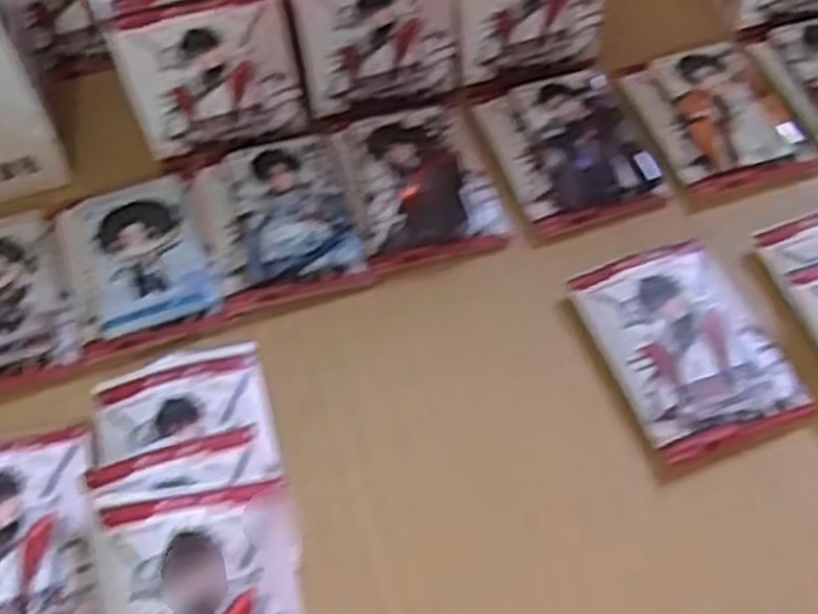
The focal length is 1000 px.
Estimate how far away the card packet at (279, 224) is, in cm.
50.7
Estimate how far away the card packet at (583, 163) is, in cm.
53.6
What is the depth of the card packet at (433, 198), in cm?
52.1
